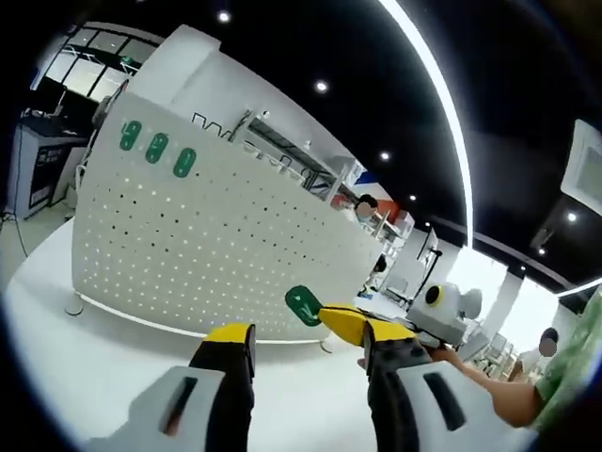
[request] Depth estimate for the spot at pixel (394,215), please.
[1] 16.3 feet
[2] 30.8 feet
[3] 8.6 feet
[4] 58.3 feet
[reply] 1
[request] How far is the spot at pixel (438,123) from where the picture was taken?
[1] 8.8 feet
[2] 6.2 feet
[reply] 2
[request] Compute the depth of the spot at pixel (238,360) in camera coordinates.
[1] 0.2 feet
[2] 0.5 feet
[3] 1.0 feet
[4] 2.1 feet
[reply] 1
